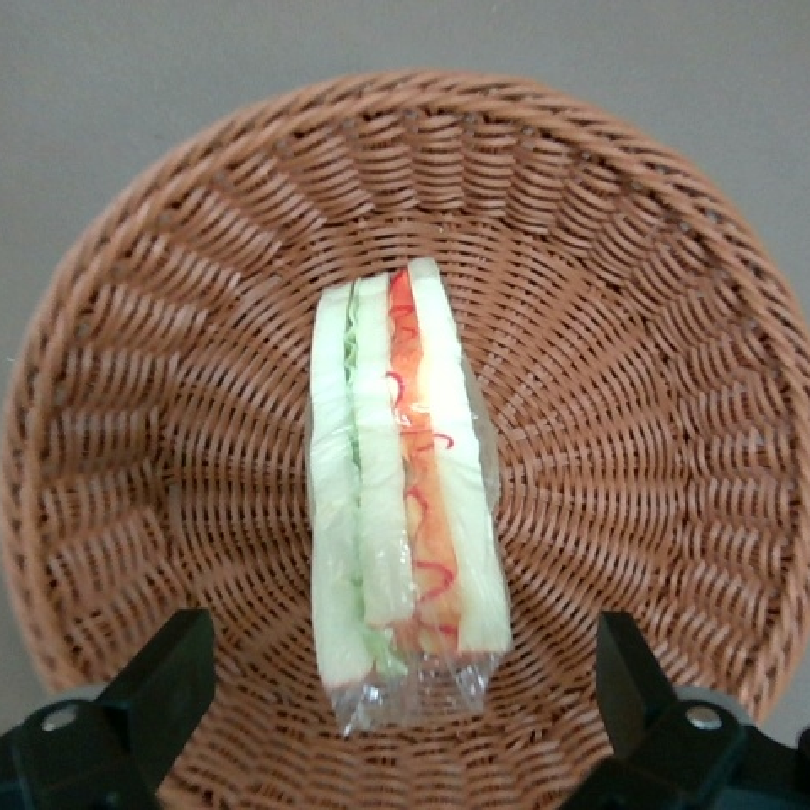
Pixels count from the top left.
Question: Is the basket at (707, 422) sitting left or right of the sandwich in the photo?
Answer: Right

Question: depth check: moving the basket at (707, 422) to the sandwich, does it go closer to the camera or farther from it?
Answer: Closer

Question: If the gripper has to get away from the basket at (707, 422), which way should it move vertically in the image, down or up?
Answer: Down

